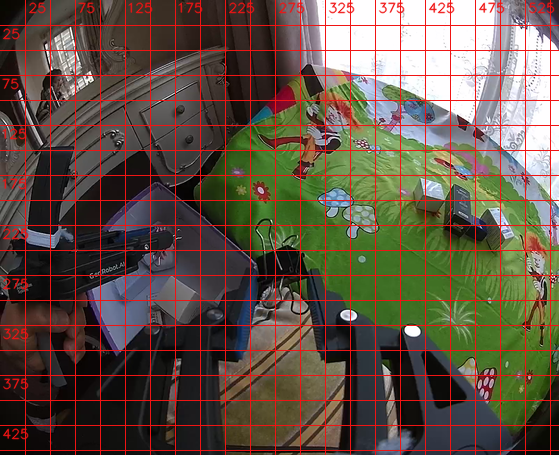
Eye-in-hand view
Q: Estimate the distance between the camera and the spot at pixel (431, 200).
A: 27.7 centimeters
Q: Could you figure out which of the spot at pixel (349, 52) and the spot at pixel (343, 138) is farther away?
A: The spot at pixel (349, 52)
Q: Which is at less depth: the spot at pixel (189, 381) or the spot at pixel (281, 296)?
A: The spot at pixel (189, 381)
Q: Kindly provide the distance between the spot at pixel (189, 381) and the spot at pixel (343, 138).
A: 47.1 centimeters
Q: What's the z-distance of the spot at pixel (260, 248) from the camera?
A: 27.7 centimeters
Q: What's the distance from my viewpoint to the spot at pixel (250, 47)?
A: 49.9 centimeters
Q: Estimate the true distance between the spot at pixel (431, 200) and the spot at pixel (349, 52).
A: 59.3 centimeters
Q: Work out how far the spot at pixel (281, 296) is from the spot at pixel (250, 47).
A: 66.9 centimeters
